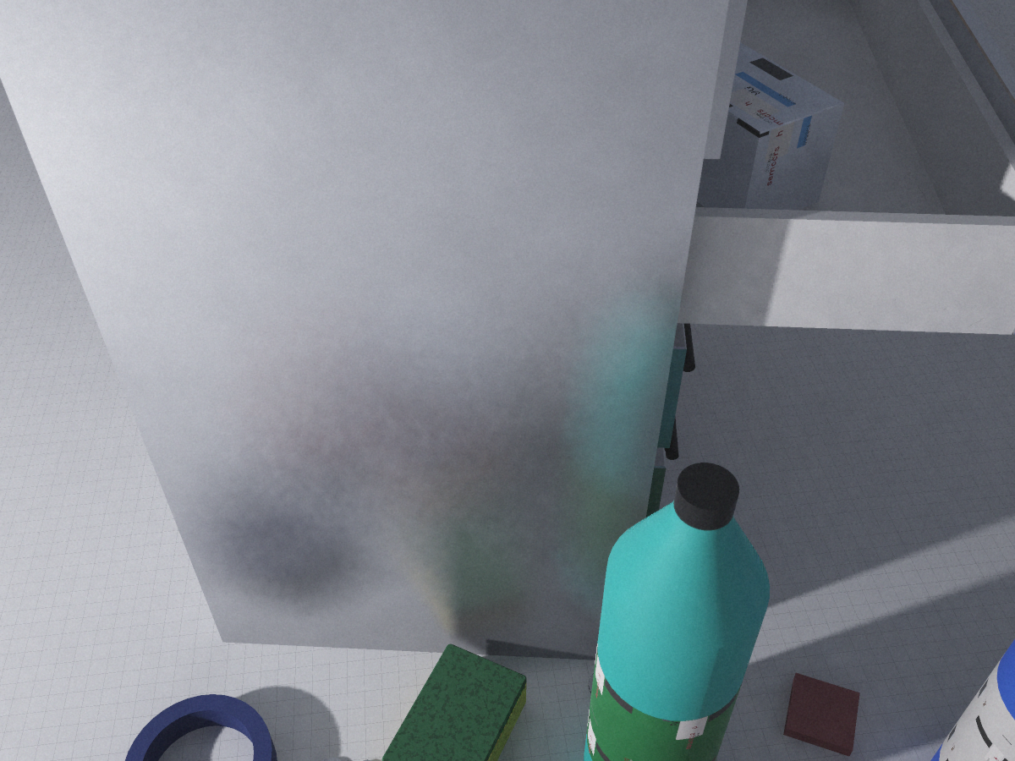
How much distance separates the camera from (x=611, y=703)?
0.579m

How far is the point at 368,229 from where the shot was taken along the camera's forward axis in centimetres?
47.7

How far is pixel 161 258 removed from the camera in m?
0.497

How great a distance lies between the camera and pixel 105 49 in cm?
41.8

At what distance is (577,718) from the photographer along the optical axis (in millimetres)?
719

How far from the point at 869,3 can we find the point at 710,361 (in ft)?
1.187

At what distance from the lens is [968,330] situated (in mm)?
532

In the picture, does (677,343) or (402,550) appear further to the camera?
(402,550)

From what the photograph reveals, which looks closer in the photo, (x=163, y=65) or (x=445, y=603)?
(x=163, y=65)

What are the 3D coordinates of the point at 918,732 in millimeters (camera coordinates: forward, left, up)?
(711, -299, -256)

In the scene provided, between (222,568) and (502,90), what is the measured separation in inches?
16.68

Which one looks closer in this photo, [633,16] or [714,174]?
[633,16]

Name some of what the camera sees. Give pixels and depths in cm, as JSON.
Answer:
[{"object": "bottle", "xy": [676, 626], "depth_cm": 49.8}]

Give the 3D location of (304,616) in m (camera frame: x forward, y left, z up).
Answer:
(0.731, 0.151, -0.177)

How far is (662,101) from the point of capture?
1.381ft

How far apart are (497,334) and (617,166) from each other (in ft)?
0.390

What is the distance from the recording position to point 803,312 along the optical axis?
53.0cm

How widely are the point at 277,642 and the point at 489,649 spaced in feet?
0.542
